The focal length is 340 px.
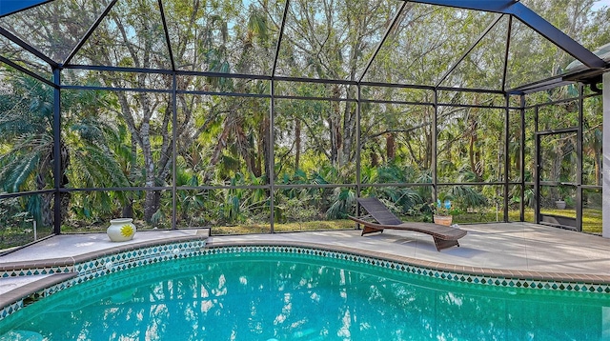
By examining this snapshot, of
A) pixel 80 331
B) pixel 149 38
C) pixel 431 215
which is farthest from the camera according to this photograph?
pixel 431 215

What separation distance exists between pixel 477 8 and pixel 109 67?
6.47 m

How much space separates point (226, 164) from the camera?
9.52m

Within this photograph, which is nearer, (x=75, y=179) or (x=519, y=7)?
(x=519, y=7)

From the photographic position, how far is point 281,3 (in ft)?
25.9

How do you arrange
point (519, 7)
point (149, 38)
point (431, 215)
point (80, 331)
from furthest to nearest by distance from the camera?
point (431, 215) > point (149, 38) > point (519, 7) > point (80, 331)

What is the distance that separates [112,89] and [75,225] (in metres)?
4.35

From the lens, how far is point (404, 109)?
11.1m

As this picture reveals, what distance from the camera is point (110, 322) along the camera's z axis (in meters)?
3.57

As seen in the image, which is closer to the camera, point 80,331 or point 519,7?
point 80,331

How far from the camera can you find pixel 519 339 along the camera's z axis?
125 inches

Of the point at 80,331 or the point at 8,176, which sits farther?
the point at 8,176

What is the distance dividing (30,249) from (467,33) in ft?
30.9

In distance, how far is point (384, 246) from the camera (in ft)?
19.4

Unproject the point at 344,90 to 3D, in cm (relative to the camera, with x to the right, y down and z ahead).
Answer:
(124, -253, 1082)

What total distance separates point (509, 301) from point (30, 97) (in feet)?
28.6

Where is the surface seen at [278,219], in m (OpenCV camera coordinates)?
(-0.70, 1.31, 9.21)

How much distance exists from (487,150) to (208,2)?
944 cm

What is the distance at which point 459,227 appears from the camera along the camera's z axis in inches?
295

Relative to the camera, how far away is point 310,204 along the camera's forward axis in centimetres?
979

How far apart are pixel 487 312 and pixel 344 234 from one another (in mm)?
3429

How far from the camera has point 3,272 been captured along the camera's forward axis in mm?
4160

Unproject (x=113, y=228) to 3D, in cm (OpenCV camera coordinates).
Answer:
(-317, 96, 571)
